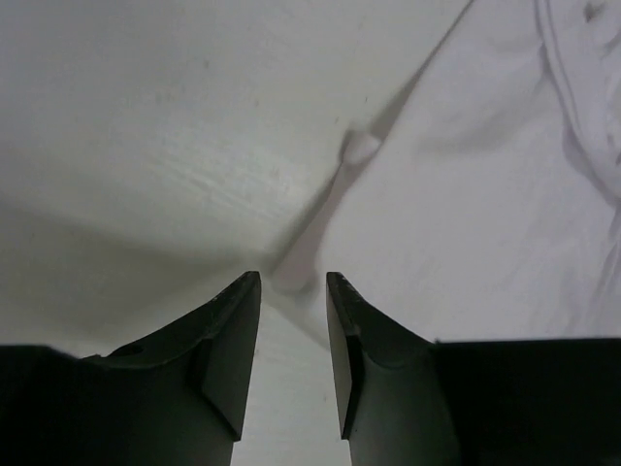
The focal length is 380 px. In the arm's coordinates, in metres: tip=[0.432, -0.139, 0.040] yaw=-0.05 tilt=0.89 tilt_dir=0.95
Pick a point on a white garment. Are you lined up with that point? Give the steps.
White garment: pixel (475, 230)
Spot straight below the gripper: (262, 267)
Error right in the picture ~ 0.154 m
Error up in the picture ~ 0.004 m
Picture right, in the arm's axes = (cos(yaw), sin(yaw)) = (cos(-0.05), sin(-0.05)) = (0.999, -0.050)
Picture up, in the arm's axes = (-sin(yaw), cos(yaw)) = (0.050, 0.999)
Move = error right * picture right + error up * picture up = 0.154 * (0.999, -0.050) + 0.004 * (0.050, 0.999) = (0.154, -0.004) m
Goal = tip + move = (0.432, -0.139) + (0.154, -0.004) = (0.586, -0.143) m
Length of the move = sqrt(0.154**2 + (-0.004)**2) = 0.154 m
Lined up (within 0.02 m)? 0.154 >= 0.02, so no
